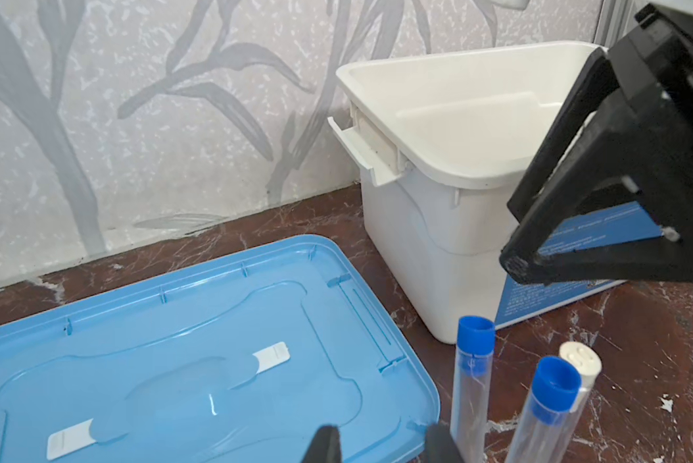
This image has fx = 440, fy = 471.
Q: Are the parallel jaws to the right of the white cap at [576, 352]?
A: No.
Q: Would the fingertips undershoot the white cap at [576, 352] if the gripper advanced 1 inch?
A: Yes.
